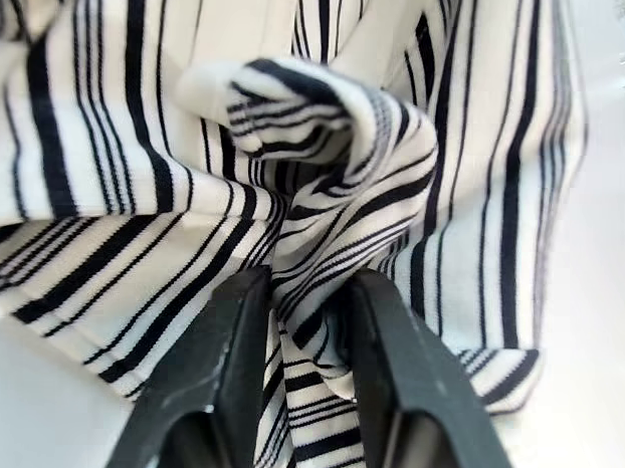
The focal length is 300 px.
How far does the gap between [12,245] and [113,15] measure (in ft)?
0.192

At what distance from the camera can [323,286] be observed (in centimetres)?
8.3

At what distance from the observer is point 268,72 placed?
0.069m

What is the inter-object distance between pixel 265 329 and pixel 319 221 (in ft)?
0.112

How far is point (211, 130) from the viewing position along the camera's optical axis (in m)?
0.085

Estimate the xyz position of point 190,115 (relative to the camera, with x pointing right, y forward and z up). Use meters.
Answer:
(-0.032, 0.082, 0.031)

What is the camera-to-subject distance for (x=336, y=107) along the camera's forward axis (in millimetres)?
63

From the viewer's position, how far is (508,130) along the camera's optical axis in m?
0.088

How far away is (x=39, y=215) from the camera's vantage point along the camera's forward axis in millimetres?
64

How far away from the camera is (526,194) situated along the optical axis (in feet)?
0.285

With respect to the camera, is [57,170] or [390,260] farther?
[390,260]

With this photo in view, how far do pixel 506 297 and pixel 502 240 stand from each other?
16mm

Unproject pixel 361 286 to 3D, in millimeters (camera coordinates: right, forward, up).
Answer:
(12, 72, -13)

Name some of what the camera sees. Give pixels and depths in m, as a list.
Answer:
- T-shirt [323, 227]: 0.084 m

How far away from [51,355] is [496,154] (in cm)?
13.2

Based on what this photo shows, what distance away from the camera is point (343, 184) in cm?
7.4

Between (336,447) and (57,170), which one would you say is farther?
(336,447)
